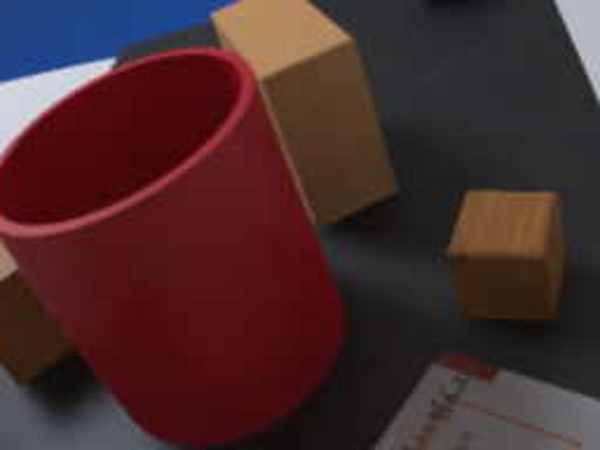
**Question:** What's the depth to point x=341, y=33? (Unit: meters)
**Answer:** Around 0.228 m.

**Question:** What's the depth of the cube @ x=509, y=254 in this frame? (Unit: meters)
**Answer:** About 0.185 m.

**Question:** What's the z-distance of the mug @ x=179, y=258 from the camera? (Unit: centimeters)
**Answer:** The depth is 16.6 cm.

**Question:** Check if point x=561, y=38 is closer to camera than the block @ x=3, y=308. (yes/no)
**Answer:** No

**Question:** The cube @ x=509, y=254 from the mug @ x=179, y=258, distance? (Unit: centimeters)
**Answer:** Somewhere around 7.9 cm.

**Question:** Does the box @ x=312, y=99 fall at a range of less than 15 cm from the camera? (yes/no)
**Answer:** No

